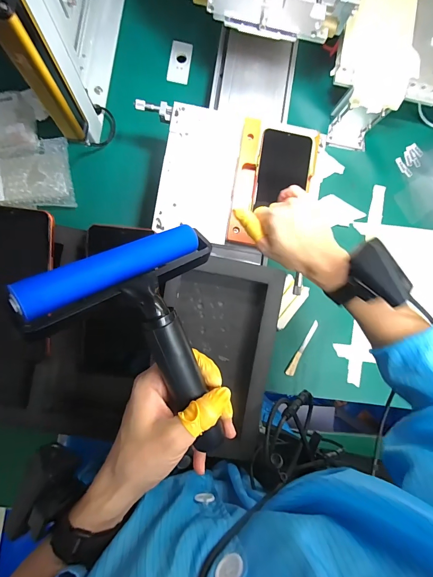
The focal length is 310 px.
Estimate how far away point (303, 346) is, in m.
0.582
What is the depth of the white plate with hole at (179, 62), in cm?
57.3
